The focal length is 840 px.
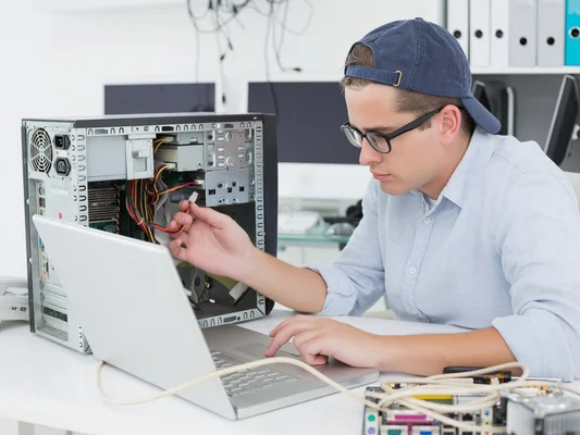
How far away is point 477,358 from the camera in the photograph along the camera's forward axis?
122 cm

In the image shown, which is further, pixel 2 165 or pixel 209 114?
pixel 2 165

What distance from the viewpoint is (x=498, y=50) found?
2.79 m

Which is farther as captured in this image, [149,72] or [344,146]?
[149,72]

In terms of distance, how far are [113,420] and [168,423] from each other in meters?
0.08

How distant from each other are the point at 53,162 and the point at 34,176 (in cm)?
7

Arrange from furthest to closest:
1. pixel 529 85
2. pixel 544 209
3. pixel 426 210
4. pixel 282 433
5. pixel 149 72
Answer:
pixel 149 72 → pixel 529 85 → pixel 426 210 → pixel 544 209 → pixel 282 433

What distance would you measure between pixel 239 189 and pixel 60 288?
375mm

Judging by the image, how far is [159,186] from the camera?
1504 mm

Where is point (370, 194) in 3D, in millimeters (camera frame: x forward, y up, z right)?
(1723, 48, 165)

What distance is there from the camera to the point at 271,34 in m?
3.57

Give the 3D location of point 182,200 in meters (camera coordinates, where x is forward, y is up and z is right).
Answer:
(1.51, 0.03, -0.19)

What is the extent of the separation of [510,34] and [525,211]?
5.15 ft

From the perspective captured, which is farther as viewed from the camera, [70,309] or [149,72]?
[149,72]

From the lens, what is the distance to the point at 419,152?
4.78 ft

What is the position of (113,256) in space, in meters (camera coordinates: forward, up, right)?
(1.03, -0.05, -0.21)

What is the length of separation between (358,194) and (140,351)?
217cm

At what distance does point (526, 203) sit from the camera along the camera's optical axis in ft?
4.50

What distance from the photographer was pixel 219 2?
11.7ft

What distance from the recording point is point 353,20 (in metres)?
3.44

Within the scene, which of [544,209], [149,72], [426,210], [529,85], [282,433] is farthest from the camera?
[149,72]

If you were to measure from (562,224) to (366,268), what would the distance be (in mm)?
491

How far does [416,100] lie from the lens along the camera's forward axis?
1407mm
